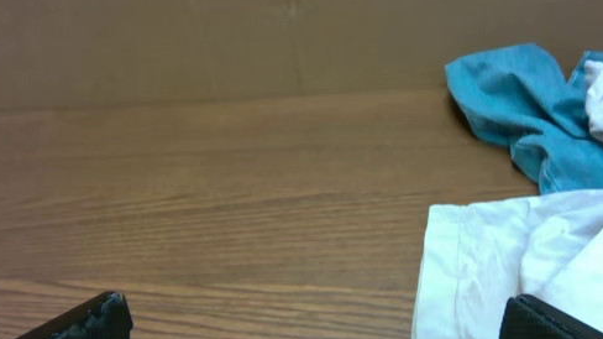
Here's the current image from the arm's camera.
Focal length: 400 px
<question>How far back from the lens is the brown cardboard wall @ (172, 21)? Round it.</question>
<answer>It's 59cm away.</answer>
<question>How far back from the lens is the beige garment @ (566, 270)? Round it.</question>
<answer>It's 21cm away.</answer>
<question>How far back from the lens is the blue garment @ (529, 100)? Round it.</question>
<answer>It's 42cm away.</answer>
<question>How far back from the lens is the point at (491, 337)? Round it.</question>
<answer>It's 24cm away.</answer>
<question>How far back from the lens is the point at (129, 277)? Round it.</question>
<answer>It's 35cm away.</answer>
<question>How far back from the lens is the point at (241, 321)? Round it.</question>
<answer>It's 30cm away.</answer>
